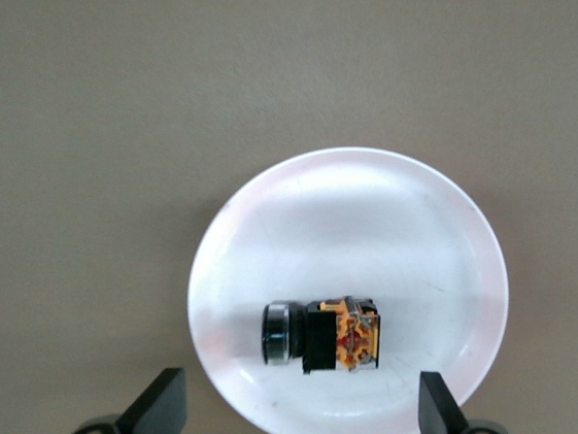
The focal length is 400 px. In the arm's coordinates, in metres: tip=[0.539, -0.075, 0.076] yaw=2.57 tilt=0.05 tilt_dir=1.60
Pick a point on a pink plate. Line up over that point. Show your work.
Pink plate: pixel (350, 219)
Where the gripper would land: (308, 327)
Offset right in the image: about 0.025 m
Offset up in the image: about 0.057 m
Image right, in the arm's axes = (cos(yaw), sin(yaw)) = (cos(2.57), sin(2.57)) = (-0.841, 0.541)
Image up, in the arm's axes = (-sin(yaw), cos(yaw)) = (-0.541, -0.841)
Move = offset right * image right + offset up * image up = 0.025 * (-0.841, 0.541) + 0.057 * (-0.541, -0.841) = (-0.052, -0.034) m
Target = tip + move = (0.539, -0.075) + (-0.052, -0.034) = (0.487, -0.109) m
Length of the move = sqrt((-0.052)^2 + (-0.034)^2) = 0.062 m
Already lined up (within 0.02 m)? 0.062 >= 0.02, so no
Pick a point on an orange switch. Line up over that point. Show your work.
Orange switch: pixel (325, 334)
Where the gripper would land: (308, 327)
Offset right in the image: about 0.009 m
Offset up in the image: about -0.004 m
Image right, in the arm's axes = (cos(yaw), sin(yaw)) = (cos(2.57), sin(2.57)) = (-0.841, 0.541)
Image up, in the arm's axes = (-sin(yaw), cos(yaw)) = (-0.541, -0.841)
Move = offset right * image right + offset up * image up = 0.009 * (-0.841, 0.541) + (-0.004) * (-0.541, -0.841) = (-0.005, 0.008) m
Target = tip + move = (0.539, -0.075) + (-0.005, 0.008) = (0.534, -0.067) m
Length of the move = sqrt((-0.005)^2 + 0.008^2) = 0.009 m
Already lined up (within 0.02 m)? 0.009 < 0.02, so yes
